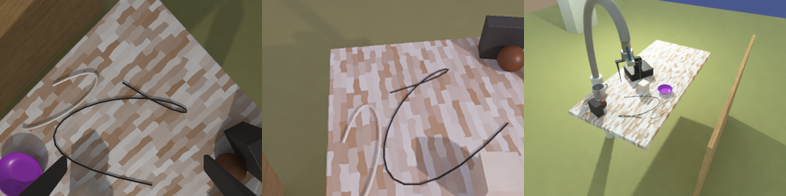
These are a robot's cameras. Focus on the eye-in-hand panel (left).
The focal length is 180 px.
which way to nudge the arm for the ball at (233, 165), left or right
right
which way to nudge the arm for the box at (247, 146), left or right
right
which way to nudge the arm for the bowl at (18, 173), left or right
left
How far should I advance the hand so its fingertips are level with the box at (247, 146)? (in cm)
15.8 centimeters
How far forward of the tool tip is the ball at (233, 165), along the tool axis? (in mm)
188 millimeters
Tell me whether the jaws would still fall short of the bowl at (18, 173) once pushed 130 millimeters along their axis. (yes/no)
yes
